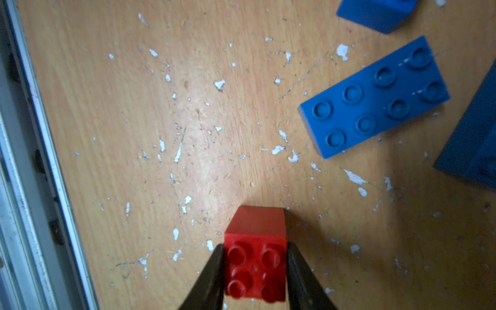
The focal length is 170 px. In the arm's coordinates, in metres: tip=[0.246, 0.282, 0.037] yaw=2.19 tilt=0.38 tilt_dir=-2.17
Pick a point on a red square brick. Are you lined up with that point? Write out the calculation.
Red square brick: at (256, 268)
Where the gripper would land: (252, 252)
Offset right in the picture ≈ 0.004 m
Offset up in the picture ≈ -0.001 m
Picture right, in the arm's axes = (cos(yaw), sin(yaw)) = (cos(2.19), sin(2.19)) = (-0.580, 0.814)
Picture up, in the arm's axes = (-sin(yaw), cos(yaw)) = (-0.814, -0.580)
Move = offset right * picture right + offset up * picture up = 0.004 * (-0.580, 0.814) + (-0.001) * (-0.814, -0.580) = (-0.002, 0.004) m
Goal = tip + move = (0.246, 0.282) + (-0.002, 0.004) = (0.244, 0.286) m
Distance to move = sqrt((-0.002)^2 + 0.004^2) = 0.004 m
Lined up (within 0.02 m)? 0.004 < 0.02, so yes
